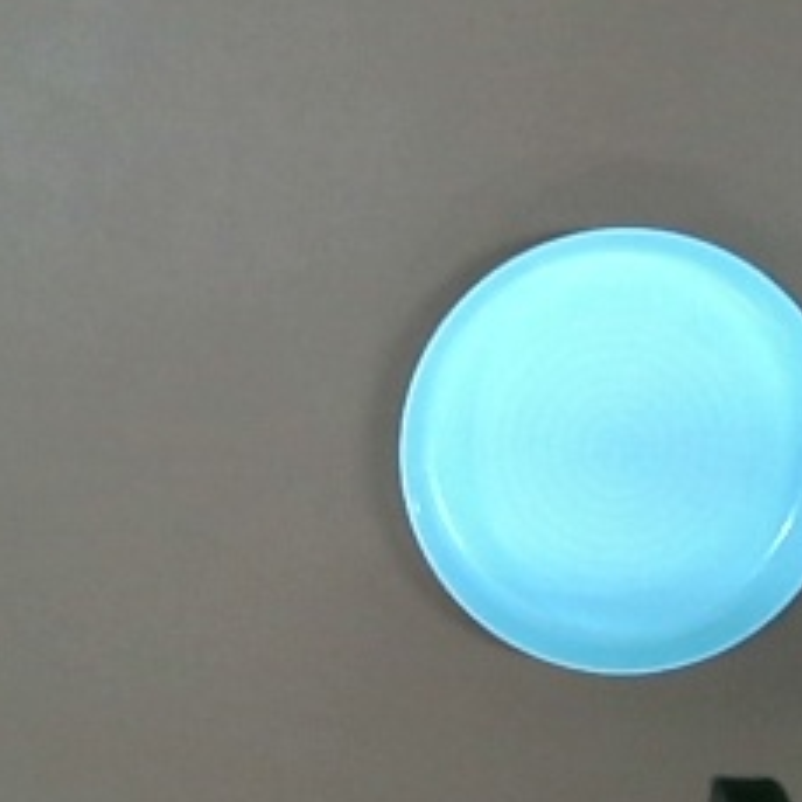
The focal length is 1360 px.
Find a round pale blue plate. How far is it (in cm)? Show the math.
Location: (628, 411)
Endpoints: (466, 610), (783, 293)
Size in pixels = √((783 − 466)² + (610 − 293)²) = 448 px
Real size ≈ 18.7 cm
Distance from the camera = focal length × real size / size in pixels = 1360 × 18.7 / 448 = 56.8 cm
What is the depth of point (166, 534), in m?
0.59
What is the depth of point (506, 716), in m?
0.59
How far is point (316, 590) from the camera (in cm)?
58.6
